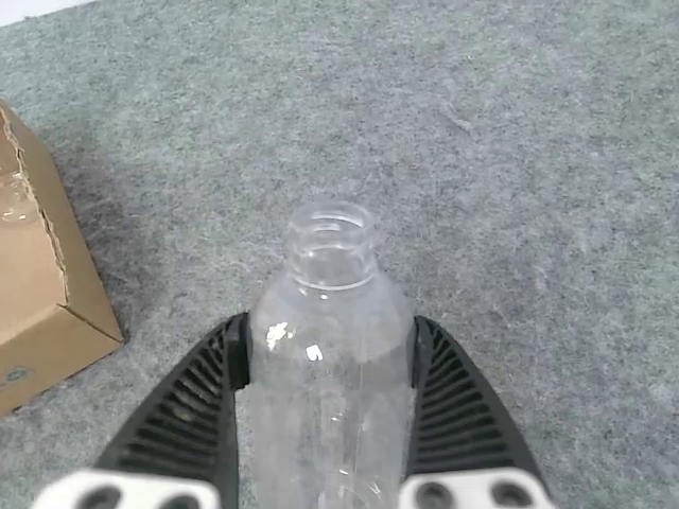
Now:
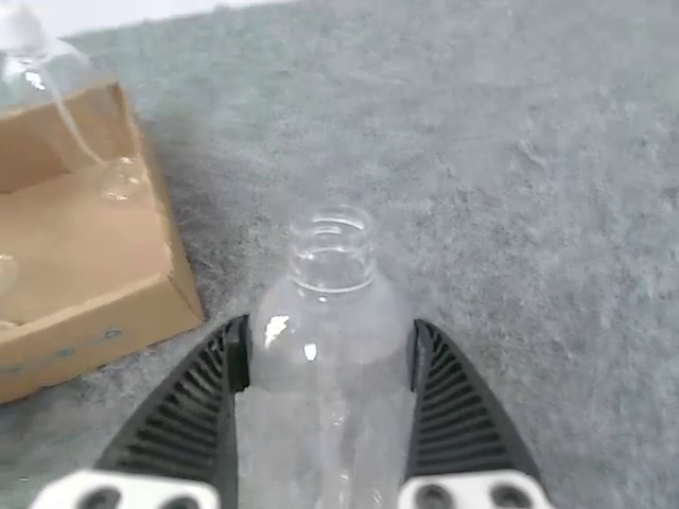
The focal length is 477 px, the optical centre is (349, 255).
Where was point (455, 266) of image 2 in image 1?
[387, 246]
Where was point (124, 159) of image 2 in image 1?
[16, 175]
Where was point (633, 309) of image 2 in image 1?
[568, 266]
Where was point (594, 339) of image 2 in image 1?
[532, 304]
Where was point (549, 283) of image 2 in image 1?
[482, 252]
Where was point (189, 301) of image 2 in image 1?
[98, 325]
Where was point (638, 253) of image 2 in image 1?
[569, 209]
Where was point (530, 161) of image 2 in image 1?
[454, 126]
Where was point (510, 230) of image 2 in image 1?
[440, 201]
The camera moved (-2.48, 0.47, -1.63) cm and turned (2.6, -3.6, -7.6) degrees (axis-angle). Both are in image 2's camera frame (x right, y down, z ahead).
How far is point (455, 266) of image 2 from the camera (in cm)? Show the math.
In image 1: (387, 246)
Lens distortion: small
With the camera's turn undone = (387, 246) rotated by (-2.6, 3.6, 7.6) degrees = (417, 275)
Parallax in x = 417 - 455 = -38 px
Pixels from centre = 417 - 349 = 68 px
Depth = (focal length · move right - pixels from centre · move ahead) / parallax = (477 · (-2.48) - 68 · (-1.63)) / (-38) = (-1182.96 - (-110.84)) / (-38) = -1072.12 / (-38) = 28.2 cm
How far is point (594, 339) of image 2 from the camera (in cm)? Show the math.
In image 1: (532, 304)
Lens distortion: small
With the camera's turn undone = (532, 304) rotated by (-2.6, 3.6, 7.6) degrees = (559, 354)
Parallax in x = 559 - 594 = -35 px
Pixels from centre = 559 - 349 = 210 px
Depth = (focal length · move right - pixels from centre · move ahead) / parallax = (477 · (-2.48) - 210 · (-1.63)) / (-35) = (-1182.96 - (-342.3)) / (-35) = -840.66 / (-35) = 24.0 cm
